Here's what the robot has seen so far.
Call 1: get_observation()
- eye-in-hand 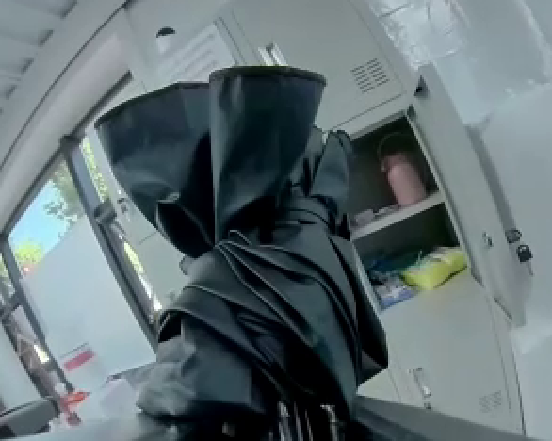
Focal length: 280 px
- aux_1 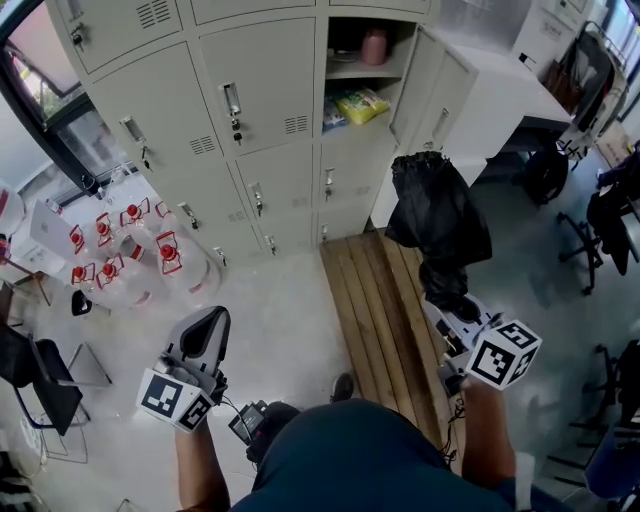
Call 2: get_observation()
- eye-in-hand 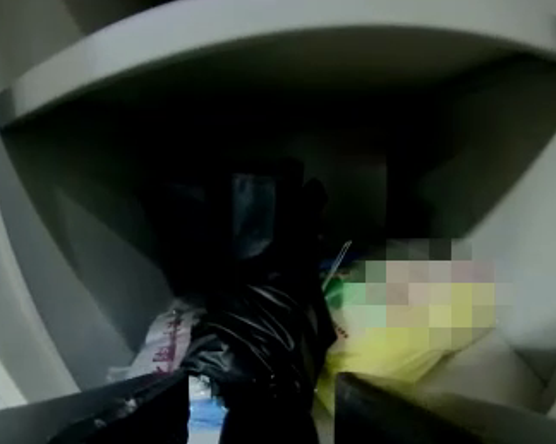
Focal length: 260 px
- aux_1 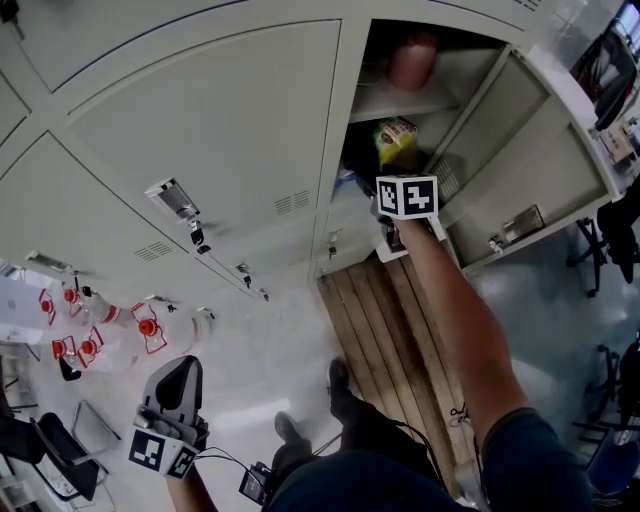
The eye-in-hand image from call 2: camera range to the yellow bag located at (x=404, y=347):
171 mm.
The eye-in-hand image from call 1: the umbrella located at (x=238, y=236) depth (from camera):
101 mm.
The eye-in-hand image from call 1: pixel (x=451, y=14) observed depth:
613 mm.
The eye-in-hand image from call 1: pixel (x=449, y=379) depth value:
633 mm.
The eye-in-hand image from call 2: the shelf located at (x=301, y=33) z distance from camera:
87 mm.
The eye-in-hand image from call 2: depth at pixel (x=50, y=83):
85 mm.
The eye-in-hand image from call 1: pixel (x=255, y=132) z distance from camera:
99 mm.
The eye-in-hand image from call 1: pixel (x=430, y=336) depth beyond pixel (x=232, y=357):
556 mm.
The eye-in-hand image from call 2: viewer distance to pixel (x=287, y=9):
82 mm.
